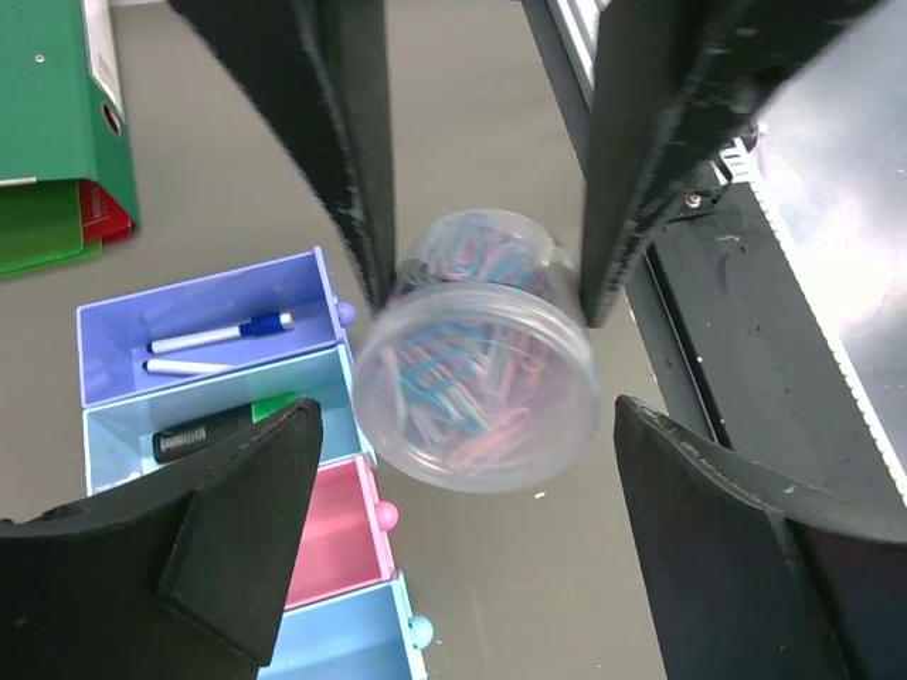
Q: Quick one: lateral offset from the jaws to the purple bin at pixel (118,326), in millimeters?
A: Best guess: 252mm to the left.
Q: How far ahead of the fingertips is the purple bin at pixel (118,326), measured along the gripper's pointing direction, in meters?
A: 0.182m along the approach axis.
